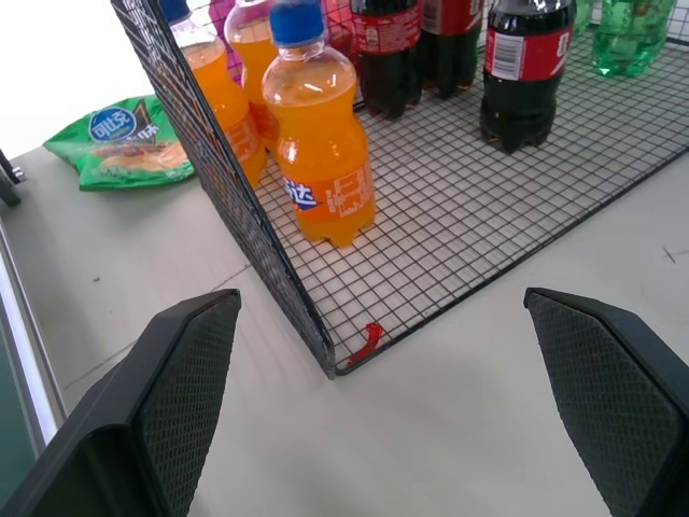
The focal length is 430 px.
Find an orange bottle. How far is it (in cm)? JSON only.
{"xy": [309, 83], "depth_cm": 23.9}
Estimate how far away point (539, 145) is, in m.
0.364
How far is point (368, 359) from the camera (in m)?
0.251
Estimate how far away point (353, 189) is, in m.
0.282
